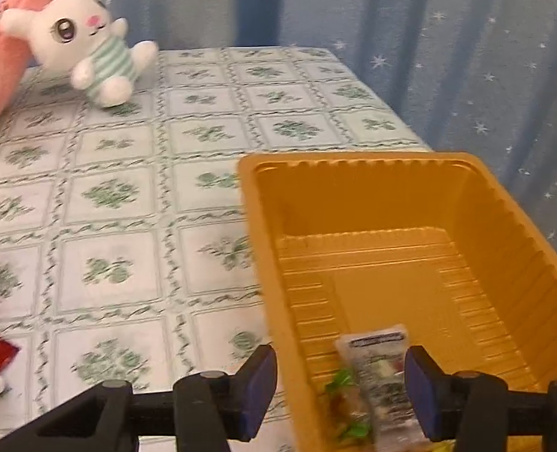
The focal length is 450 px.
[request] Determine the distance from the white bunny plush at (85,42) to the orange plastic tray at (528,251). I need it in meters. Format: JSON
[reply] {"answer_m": 0.492}
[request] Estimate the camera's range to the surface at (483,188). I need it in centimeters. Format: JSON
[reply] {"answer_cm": 34.9}
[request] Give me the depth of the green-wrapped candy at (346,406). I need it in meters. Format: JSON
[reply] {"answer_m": 0.234}
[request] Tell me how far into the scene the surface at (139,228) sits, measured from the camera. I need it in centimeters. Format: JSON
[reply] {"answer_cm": 35.8}
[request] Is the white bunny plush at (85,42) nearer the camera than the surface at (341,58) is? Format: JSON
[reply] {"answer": true}
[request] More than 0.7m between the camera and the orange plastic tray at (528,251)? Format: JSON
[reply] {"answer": false}
